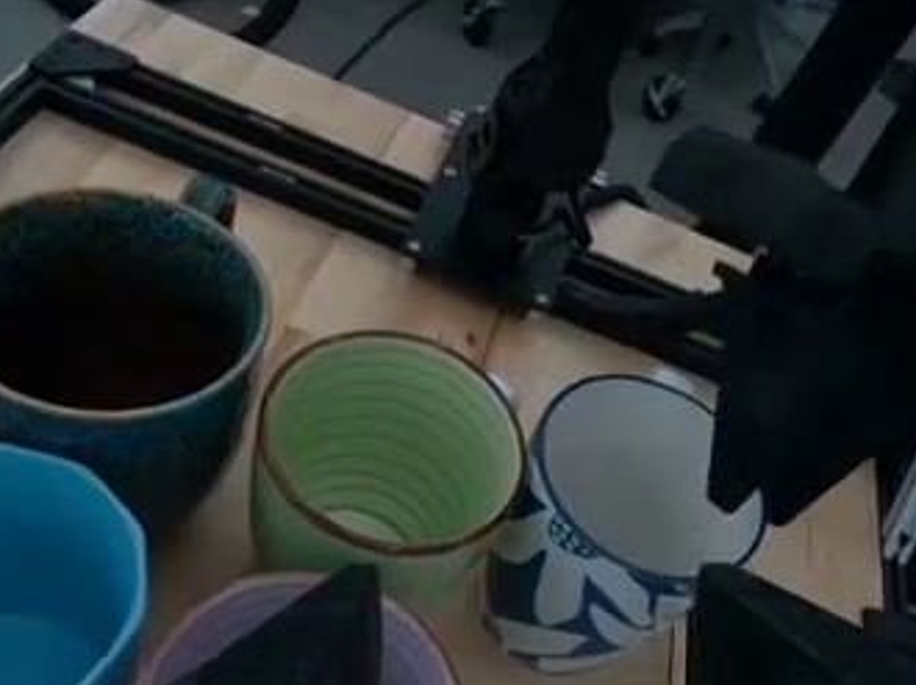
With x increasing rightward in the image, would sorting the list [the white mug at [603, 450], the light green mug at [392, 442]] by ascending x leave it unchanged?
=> No
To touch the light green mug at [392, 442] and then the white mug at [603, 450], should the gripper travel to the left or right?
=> Right
